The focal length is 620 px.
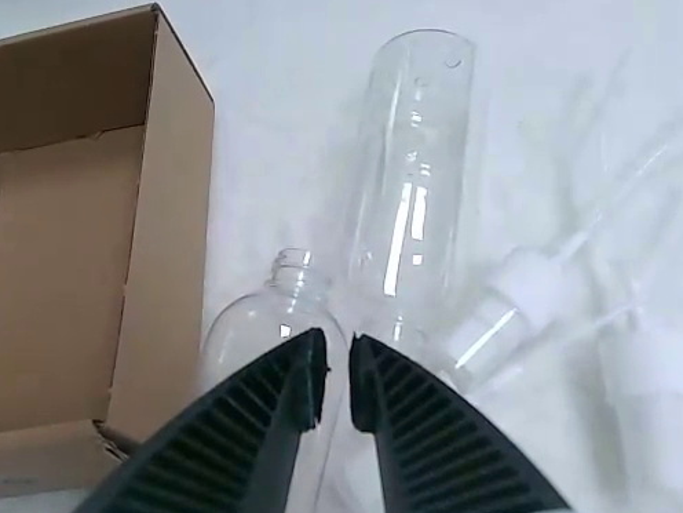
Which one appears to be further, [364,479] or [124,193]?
[124,193]

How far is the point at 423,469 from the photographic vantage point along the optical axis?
0.094 metres

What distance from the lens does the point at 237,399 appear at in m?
0.113

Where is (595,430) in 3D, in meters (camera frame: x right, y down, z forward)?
(0.072, 0.049, 0.174)

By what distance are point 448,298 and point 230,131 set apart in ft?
0.391

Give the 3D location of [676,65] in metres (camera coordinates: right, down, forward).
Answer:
(0.128, -0.073, 0.235)

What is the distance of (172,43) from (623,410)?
19.4 centimetres

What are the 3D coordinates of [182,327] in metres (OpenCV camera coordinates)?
(-0.052, 0.023, 0.204)

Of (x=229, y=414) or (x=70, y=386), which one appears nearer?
(x=229, y=414)

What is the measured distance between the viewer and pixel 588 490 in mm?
167

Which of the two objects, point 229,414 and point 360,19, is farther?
point 360,19

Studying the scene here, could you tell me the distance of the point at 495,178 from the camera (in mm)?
223

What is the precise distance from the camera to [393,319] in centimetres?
20.0

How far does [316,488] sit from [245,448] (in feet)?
0.287

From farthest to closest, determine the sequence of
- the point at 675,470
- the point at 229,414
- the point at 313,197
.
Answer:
the point at 313,197, the point at 675,470, the point at 229,414

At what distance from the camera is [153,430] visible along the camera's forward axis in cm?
17.5

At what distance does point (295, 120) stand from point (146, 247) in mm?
95

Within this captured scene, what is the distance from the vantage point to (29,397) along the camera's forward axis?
214 mm

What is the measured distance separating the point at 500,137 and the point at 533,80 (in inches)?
1.23

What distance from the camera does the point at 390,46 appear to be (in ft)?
0.874

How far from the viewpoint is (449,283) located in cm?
20.5

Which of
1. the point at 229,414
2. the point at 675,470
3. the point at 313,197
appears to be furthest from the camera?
the point at 313,197

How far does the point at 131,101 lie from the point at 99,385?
0.113 m
